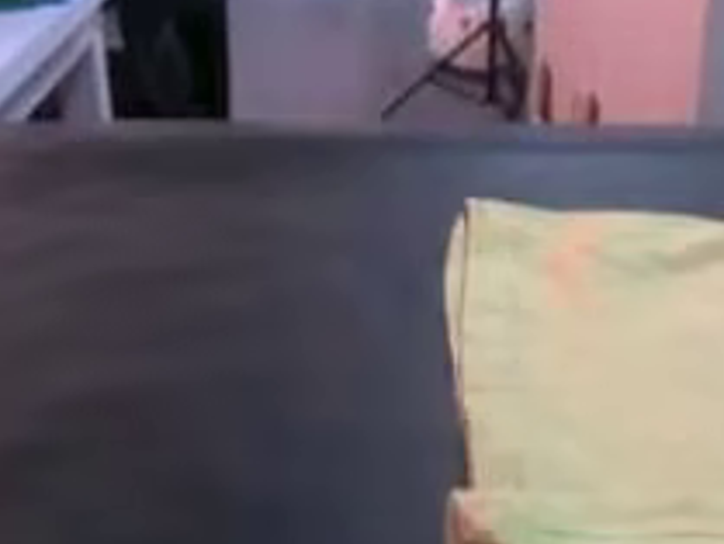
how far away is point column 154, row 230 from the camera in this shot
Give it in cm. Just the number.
52.6
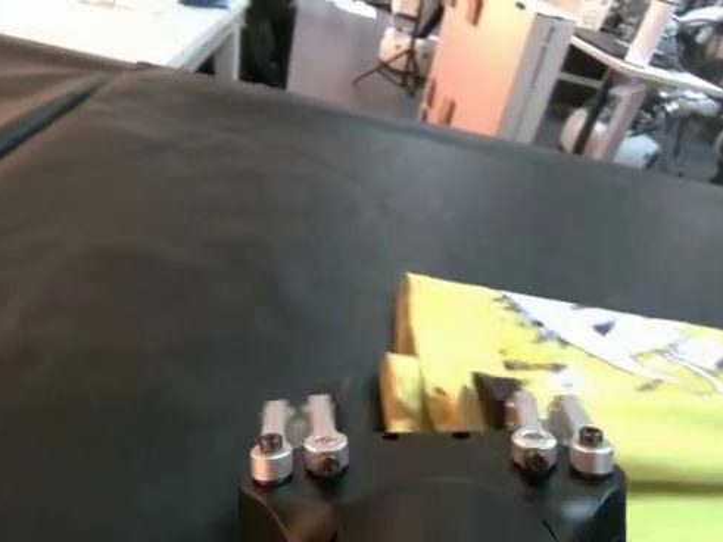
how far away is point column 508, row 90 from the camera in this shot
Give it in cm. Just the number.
118.3
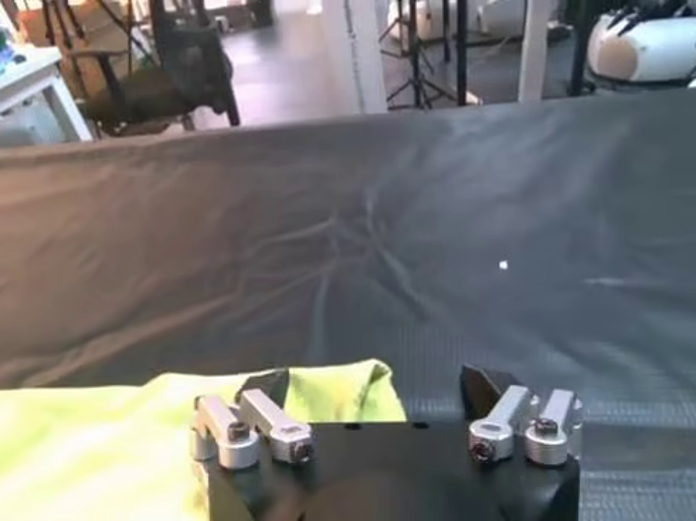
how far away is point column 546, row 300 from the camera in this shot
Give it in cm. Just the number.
25.5
